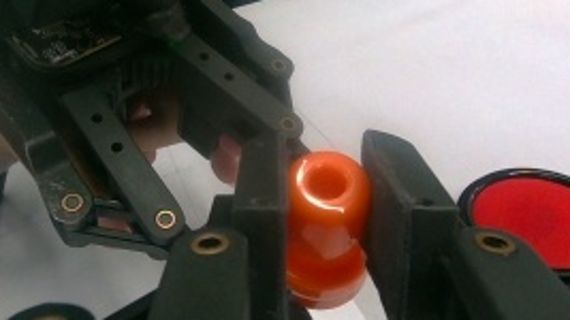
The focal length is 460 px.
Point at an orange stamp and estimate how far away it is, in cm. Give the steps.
Pixel: (323, 222)
Edge pixels: (328, 152), (328, 308)
Apparent span = 308 - 152 = 156 px
Real span ≈ 3.3 cm
Distance = focal length · real span / apparent span = 460 · 3.3 / 156 = 9.7 cm
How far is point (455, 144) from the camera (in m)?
0.273
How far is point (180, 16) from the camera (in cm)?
14.2
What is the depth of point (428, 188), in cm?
7.9
